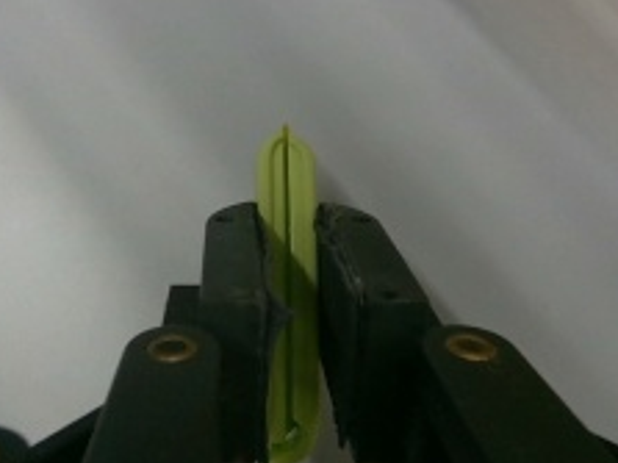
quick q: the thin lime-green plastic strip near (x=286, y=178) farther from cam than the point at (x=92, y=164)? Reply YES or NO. NO.
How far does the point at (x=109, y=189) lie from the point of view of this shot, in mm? About 135 mm.
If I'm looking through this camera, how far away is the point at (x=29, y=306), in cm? About 13 cm.
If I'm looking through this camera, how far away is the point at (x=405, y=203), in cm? About 14 cm.
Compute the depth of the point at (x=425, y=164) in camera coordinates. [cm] About 15 cm.
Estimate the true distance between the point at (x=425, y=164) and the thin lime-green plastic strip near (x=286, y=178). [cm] About 6 cm.
